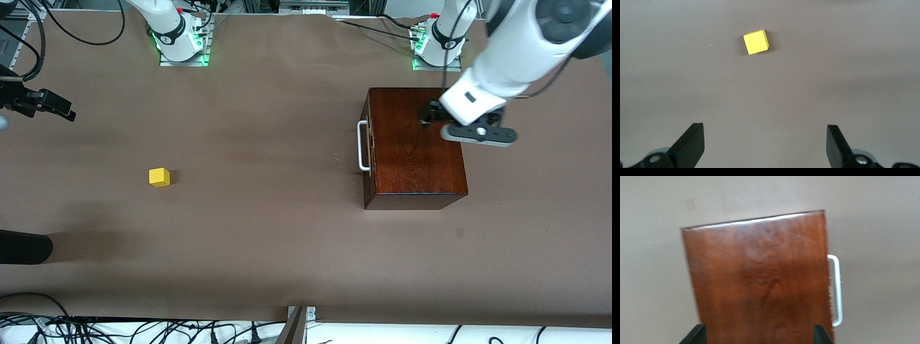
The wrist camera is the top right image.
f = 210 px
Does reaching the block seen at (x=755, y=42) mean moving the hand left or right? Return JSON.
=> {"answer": "left"}
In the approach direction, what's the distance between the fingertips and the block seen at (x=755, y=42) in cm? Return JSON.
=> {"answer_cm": 35.4}
